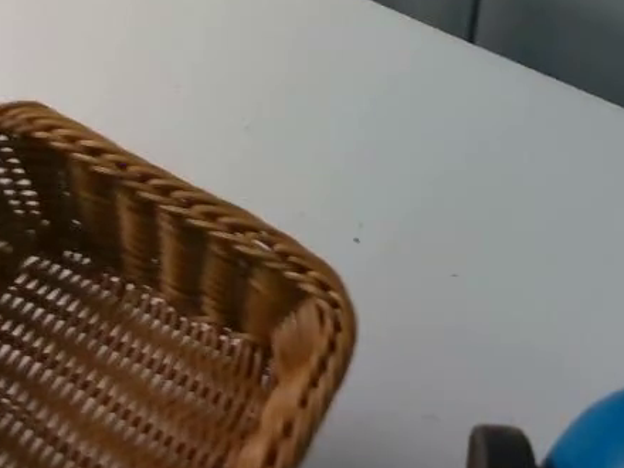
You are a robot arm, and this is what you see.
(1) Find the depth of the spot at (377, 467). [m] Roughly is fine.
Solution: Maybe 0.46 meters.
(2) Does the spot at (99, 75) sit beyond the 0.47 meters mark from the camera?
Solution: Yes
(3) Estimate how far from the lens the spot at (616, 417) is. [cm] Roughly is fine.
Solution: Somewhere near 10 centimeters.
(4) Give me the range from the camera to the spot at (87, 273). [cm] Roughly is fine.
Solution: 46 centimeters or so.
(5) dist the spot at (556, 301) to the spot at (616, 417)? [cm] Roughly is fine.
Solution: Best guess: 41 centimeters.
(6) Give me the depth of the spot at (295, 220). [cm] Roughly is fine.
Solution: Roughly 53 centimeters from the viewpoint.
